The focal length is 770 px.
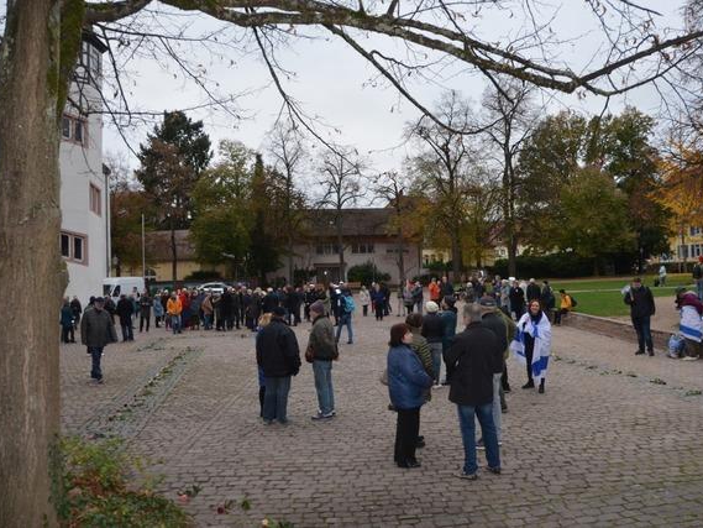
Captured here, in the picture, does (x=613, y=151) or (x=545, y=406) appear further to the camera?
(x=613, y=151)

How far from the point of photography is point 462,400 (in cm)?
763

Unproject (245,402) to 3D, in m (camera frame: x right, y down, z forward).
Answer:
(-1.75, 2.28, 12.64)

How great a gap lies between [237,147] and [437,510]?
64.7m

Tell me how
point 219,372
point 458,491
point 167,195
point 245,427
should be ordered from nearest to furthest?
point 458,491 < point 245,427 < point 219,372 < point 167,195

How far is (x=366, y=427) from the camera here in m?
10.3

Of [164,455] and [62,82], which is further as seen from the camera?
[164,455]

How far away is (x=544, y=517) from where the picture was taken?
248 inches

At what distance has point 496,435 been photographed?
7771mm

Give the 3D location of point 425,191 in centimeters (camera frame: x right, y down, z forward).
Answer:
(513, -504, 5296)

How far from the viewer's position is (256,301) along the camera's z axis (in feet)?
95.3

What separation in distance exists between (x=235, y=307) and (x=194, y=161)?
49.1m

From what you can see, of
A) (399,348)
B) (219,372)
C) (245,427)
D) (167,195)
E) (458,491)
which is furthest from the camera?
(167,195)

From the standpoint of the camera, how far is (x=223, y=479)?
775cm

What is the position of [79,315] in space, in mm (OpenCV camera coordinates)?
(-11276, 2154, 32005)

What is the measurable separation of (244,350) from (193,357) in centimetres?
216

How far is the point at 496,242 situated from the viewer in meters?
58.1

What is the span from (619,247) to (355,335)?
1635 inches

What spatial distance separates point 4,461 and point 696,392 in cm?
1057

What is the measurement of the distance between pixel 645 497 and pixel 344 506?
2659mm

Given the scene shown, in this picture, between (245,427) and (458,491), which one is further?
(245,427)

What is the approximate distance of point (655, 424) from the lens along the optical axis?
9.86 metres

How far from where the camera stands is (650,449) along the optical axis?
8520 mm
